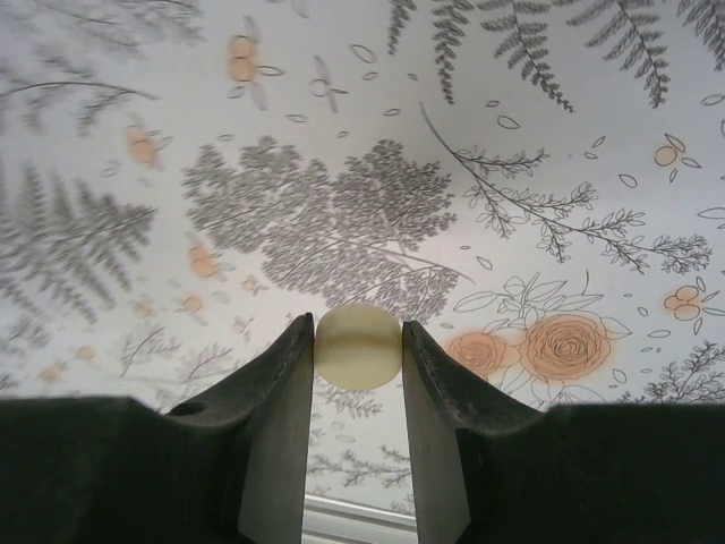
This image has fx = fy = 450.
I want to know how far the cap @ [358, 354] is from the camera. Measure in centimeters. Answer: 14.1cm, roughly.
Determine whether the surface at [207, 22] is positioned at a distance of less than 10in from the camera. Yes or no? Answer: yes
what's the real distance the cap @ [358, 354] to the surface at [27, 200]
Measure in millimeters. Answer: Just about 193mm.
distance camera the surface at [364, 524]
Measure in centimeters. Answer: 30.1cm, roughly.
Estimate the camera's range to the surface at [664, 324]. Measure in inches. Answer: Looks like 7.7in.
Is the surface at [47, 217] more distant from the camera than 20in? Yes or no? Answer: no
